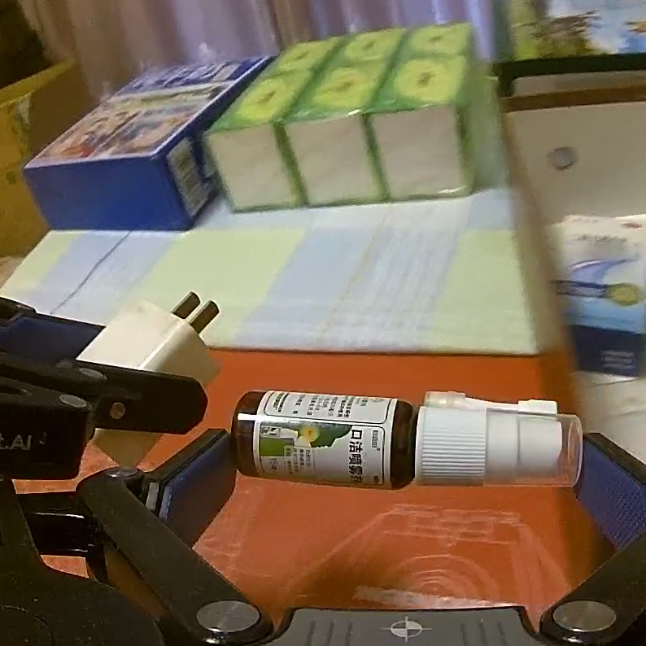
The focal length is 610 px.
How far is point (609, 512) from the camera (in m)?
0.109
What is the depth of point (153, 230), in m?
0.605
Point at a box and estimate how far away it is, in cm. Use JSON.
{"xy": [594, 35], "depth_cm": 49.4}
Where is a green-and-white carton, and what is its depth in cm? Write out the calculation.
Location: (422, 112)
Endpoints: (368, 116), (473, 108)
Apparent size = sqrt((473 - 368)^2 + (116 - 108)^2) = 105 px
Real size: about 9.1 cm
Distance from the camera = focal length * real size / apparent size = 610 * 9.1 / 105 = 52.9 cm
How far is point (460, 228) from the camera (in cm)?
51.4
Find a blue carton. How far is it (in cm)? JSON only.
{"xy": [133, 167], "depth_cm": 55.6}
